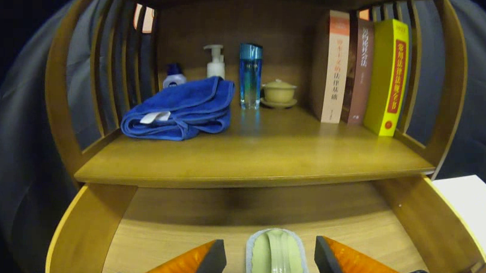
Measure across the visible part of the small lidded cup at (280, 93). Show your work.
True size ~ 7.3 cm
Edges: (263, 93), (295, 94)
Size in the image = sqrt((295 - 263)**2 + (94 - 93)**2) = 32 px
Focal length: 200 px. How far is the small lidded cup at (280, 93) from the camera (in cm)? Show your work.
Distance = focal length * true size / size in the image = 200 * 7.3 / 32 = 45.6 cm
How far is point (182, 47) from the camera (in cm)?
38.9
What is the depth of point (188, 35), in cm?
36.9
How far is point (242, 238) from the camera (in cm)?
27.6
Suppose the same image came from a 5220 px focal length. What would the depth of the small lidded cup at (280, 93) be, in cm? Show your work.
Distance = focal length * true size / size in the image = 5220 * 7.3 / 32 = 1190.8 cm
